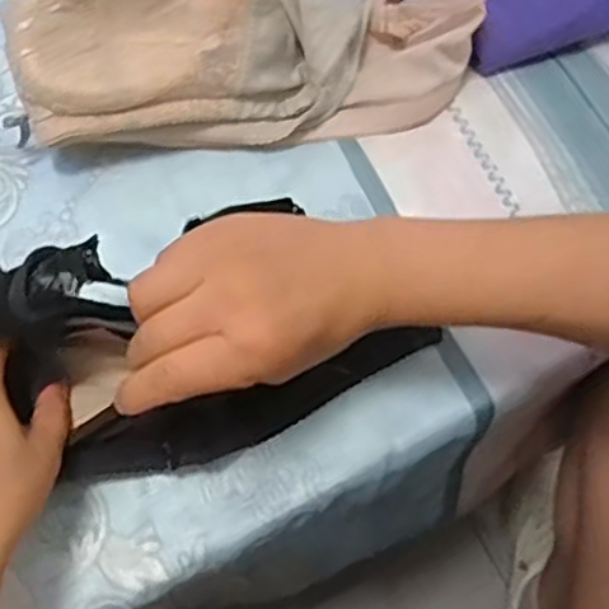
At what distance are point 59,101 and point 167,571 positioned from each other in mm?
261

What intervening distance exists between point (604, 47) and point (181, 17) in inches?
11.65

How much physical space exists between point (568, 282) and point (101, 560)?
260 millimetres

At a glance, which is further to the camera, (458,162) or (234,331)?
(458,162)

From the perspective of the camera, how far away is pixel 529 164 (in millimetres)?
492

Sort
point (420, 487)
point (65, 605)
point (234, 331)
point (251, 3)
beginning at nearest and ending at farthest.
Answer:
1. point (234, 331)
2. point (65, 605)
3. point (251, 3)
4. point (420, 487)

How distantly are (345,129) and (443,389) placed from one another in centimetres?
17.5

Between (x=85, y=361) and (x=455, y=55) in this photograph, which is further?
(x=455, y=55)

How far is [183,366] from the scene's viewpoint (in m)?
0.318

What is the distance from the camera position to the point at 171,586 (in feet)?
1.303

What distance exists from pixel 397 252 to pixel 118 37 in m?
0.218

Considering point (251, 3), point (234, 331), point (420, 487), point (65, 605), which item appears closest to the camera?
point (234, 331)

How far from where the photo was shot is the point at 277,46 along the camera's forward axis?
18.49 inches

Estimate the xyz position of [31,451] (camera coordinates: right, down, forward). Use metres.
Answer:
(-0.122, 0.065, 0.343)

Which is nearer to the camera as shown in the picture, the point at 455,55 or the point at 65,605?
the point at 65,605

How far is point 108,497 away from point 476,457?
0.243 m

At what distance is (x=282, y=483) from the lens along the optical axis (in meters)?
0.418

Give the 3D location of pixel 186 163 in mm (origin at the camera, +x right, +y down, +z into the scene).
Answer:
(-76, -90, 477)

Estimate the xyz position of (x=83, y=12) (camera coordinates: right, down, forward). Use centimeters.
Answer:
(-13.1, -17.2, 42.4)

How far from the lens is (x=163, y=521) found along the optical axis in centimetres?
40.2

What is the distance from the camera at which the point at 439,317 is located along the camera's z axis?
359mm

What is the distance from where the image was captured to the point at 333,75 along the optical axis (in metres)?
0.475

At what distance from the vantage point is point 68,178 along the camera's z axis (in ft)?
1.543
